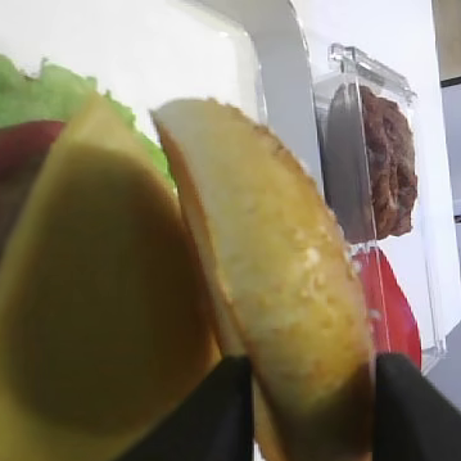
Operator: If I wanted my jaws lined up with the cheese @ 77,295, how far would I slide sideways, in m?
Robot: 0.049 metres to the left.
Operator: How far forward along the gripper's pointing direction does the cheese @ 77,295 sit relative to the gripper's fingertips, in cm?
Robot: About 2.0 centimetres.
